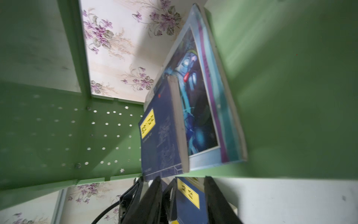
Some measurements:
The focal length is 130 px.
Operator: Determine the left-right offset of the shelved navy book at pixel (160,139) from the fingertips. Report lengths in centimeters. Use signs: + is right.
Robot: -3.0
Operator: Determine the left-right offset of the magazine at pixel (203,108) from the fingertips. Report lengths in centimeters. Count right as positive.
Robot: 2.5
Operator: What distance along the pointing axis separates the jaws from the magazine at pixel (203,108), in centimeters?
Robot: 5.9
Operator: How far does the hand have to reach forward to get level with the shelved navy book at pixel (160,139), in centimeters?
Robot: 10.0
